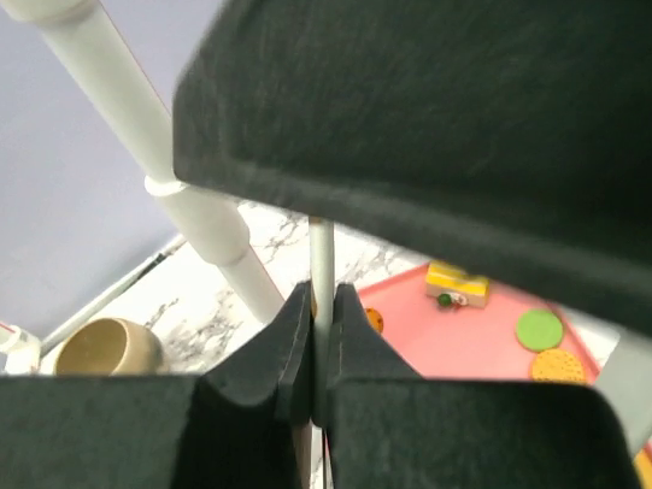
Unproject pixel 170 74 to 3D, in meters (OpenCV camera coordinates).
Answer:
(-0.191, -0.210, 0.583)

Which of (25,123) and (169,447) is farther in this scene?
(25,123)

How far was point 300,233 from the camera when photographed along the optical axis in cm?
63.3

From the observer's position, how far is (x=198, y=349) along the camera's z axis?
1.870ft

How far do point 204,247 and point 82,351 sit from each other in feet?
1.123

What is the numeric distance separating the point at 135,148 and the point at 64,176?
0.412 m

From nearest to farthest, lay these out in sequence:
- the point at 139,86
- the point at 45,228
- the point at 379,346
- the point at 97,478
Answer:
the point at 97,478 → the point at 379,346 → the point at 139,86 → the point at 45,228

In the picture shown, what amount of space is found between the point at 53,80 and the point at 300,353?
53.9 cm

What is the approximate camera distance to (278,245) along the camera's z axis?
63.0 cm

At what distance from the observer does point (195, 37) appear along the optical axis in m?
0.582

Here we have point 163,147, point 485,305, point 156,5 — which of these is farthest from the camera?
point 156,5

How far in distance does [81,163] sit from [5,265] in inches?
5.89

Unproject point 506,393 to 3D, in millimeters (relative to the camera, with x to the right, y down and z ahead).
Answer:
(13, 10, 33)

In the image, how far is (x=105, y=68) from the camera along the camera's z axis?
185mm

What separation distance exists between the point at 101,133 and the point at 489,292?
48.2cm

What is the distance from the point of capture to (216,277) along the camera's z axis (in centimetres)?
62.8

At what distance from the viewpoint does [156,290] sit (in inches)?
25.37

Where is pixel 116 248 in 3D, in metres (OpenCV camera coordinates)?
(-0.285, 0.005, 0.654)

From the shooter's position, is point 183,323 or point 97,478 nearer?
point 97,478

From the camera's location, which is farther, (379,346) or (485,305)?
(485,305)

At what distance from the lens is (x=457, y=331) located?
0.487m

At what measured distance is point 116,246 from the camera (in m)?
0.652

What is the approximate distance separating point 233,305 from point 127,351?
0.142m
